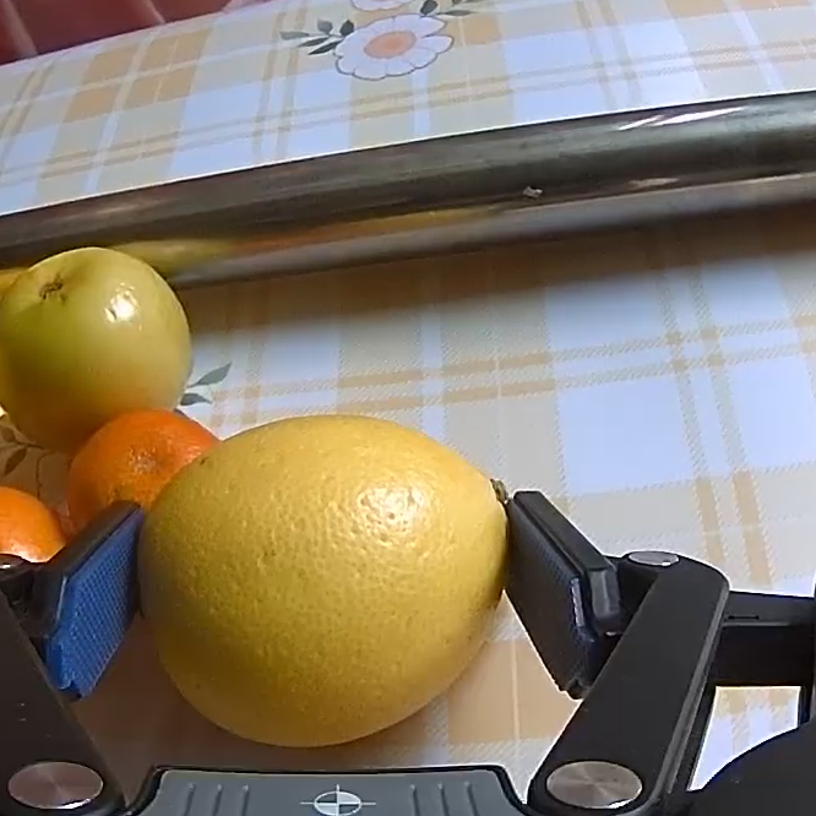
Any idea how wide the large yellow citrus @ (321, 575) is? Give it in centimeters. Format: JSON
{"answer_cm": 5.1}
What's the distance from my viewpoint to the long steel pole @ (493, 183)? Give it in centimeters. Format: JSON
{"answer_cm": 20.3}
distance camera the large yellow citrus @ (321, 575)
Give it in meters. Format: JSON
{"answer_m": 0.113}
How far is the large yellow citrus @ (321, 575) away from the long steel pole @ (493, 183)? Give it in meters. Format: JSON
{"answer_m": 0.116}
